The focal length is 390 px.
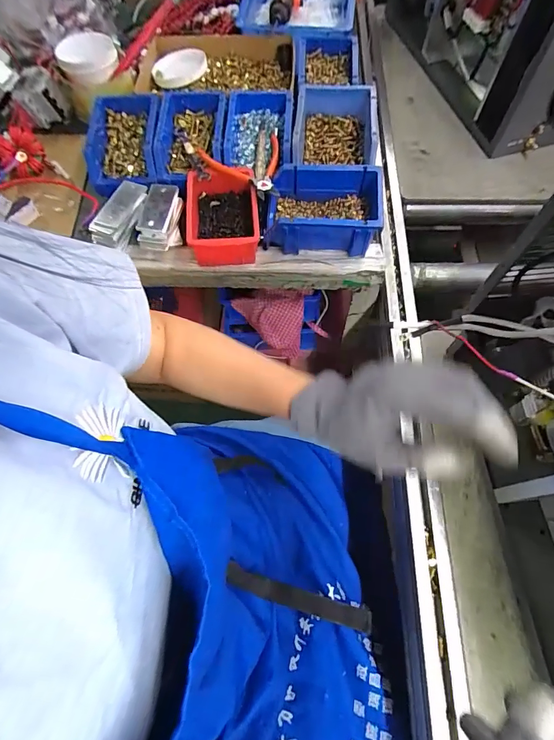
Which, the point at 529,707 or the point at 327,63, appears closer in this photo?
the point at 529,707

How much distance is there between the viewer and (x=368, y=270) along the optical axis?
21.89 inches

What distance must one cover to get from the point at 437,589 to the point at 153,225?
0.577 meters

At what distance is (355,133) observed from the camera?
0.637 m

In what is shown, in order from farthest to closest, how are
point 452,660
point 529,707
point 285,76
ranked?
point 285,76 → point 452,660 → point 529,707

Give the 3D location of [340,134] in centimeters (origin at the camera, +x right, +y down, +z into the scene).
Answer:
(10.4, -38.7, 64.0)

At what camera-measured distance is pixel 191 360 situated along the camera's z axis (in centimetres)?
38.1

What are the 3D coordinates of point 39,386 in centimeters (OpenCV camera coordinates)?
(-12.8, 0.9, 20.9)

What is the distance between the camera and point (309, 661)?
1.595 feet

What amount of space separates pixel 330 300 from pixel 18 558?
648 mm

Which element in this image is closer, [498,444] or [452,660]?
[498,444]

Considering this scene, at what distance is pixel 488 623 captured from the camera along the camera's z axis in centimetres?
40.7

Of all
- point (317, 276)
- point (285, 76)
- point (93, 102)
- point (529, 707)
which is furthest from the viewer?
point (285, 76)

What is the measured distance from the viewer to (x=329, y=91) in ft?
2.028

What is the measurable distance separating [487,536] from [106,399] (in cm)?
43.6

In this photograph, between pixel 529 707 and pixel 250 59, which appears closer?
pixel 529 707

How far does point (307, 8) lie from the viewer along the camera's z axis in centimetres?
78.8

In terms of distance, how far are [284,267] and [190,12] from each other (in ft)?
2.272

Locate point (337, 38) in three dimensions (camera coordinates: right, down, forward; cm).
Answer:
(10.4, -57.4, 67.4)

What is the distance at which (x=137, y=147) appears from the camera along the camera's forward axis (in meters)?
0.634

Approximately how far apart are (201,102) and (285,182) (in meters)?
0.233

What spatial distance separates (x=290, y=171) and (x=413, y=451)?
44.0 centimetres

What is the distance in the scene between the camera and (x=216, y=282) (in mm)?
582
